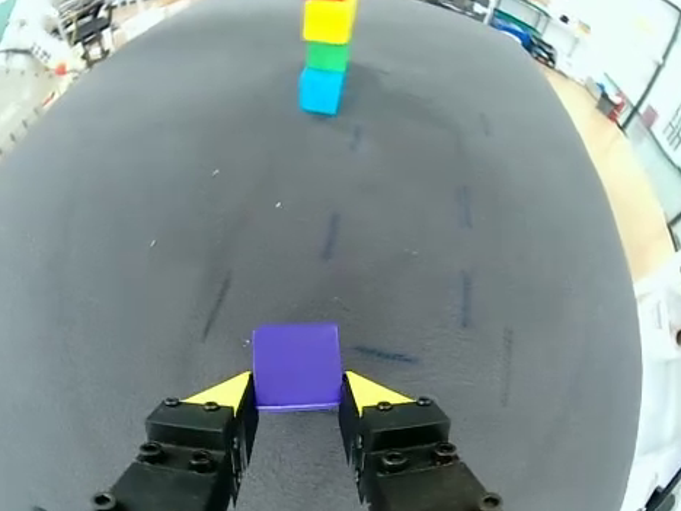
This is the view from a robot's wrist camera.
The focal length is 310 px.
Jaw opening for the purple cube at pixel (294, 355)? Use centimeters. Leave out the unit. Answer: 3
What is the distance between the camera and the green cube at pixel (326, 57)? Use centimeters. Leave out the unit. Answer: 19
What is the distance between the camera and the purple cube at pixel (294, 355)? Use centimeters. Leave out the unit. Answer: 10
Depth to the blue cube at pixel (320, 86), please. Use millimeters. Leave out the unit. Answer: 207
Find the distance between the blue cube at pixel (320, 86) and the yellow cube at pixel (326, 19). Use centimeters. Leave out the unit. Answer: 6
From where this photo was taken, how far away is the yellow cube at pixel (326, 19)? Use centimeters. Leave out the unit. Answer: 16
